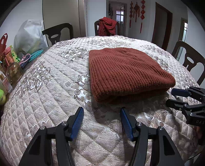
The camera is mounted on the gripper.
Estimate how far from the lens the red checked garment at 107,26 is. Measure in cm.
about 90.1 cm
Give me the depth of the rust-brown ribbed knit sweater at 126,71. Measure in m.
about 0.127 m
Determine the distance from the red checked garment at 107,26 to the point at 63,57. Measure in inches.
about 40.6 in
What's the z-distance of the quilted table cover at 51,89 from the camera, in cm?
about 16.1 cm
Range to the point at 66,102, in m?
about 0.138 m
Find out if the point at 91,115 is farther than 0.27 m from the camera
no
